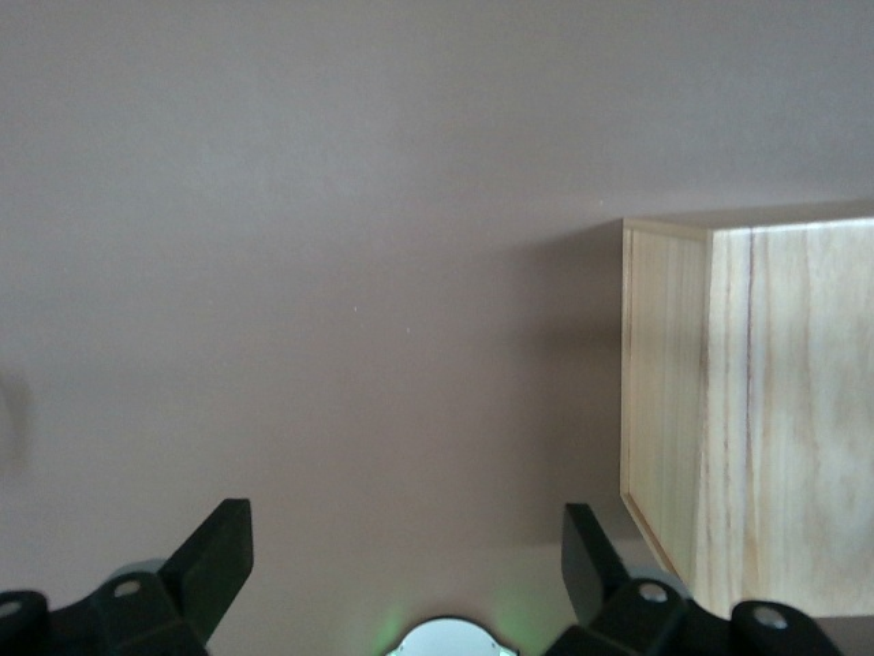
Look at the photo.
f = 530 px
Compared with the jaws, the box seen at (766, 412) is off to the right.
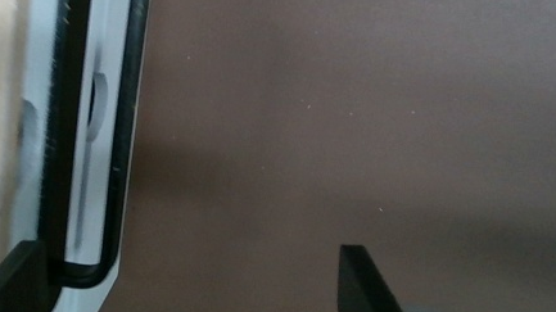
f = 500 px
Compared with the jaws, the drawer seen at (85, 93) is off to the left.
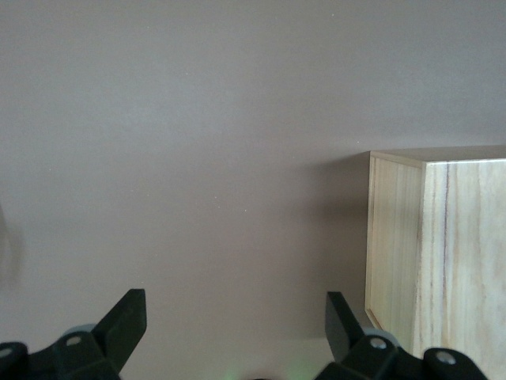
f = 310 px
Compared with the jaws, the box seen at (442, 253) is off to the right.
